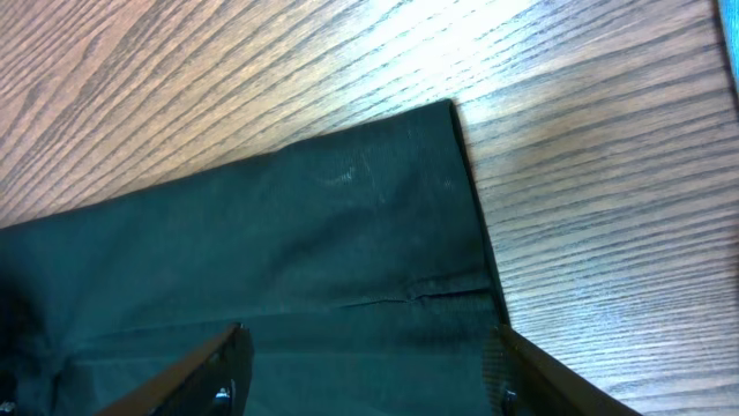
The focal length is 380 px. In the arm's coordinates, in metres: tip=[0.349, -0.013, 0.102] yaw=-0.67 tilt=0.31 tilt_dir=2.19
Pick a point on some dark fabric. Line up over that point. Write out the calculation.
Dark fabric: at (316, 243)
Where the gripper would land: (429, 207)
Offset right in the image ≈ -0.065 m
Offset up in the image ≈ -0.030 m
Image right, in the arm's axes = (cos(yaw), sin(yaw)) = (cos(-0.67), sin(-0.67)) = (0.784, -0.621)
Image up, in the arm's axes = (-sin(yaw), cos(yaw)) = (0.621, 0.784)
Move = offset right × image right + offset up × image up = -0.065 × (0.784, -0.621) + (-0.030) × (0.621, 0.784) = (-0.070, 0.017) m
New position = tip + move = (0.349, -0.013) + (-0.070, 0.017) = (0.279, 0.004) m
Distance to move = √((-0.070)² + 0.017²) = 0.072 m
Lined up before the move (within 0.02 m)? 0.072 ≥ 0.02, so no
